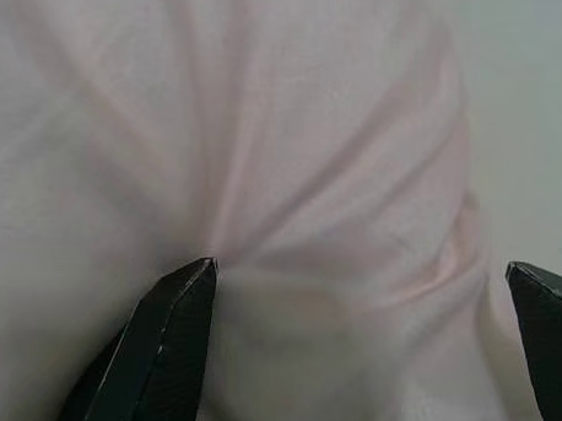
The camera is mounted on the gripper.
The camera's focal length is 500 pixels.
Range to the spot at (142, 255) in m? Answer in a sentence.
Answer: Measured from the camera, the spot at (142, 255) is 0.096 m away.
camera to the spot at (298, 401) distance pls
In m, please. Answer in a sentence.
Answer: The spot at (298, 401) is at a depth of 0.098 m.
Find the cloth. Give the pixel, then the depth in m.
Answer: (300, 231), 0.106 m
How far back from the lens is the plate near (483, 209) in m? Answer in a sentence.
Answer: There isn't a plate in this view.
